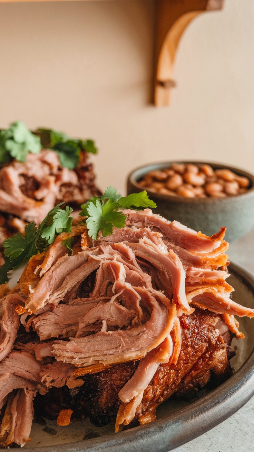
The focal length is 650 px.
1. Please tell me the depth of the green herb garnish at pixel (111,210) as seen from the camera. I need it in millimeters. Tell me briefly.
Maybe 520 mm.
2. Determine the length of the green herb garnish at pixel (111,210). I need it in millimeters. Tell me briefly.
close to 53 mm
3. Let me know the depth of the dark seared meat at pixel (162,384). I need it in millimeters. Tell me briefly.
Maybe 491 mm.
